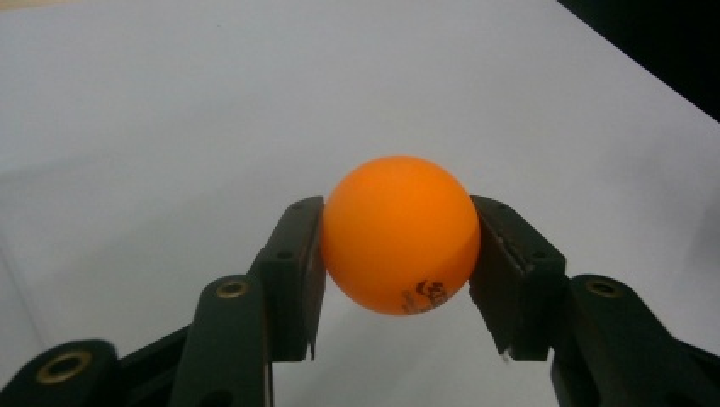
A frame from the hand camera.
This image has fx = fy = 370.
For this image, is pixel (73, 50) less than 300 millimeters away from the camera?
1. Yes
2. No
1
What's the depth to pixel (167, 73)?
1. 230 millimeters
2. 163 millimeters
3. 115 millimeters
4. 325 millimeters
1
how far away is pixel (686, 168) from pixel (50, 89)
1. 119 millimeters
2. 492 millimeters
3. 999 millimeters
4. 242 millimeters
2
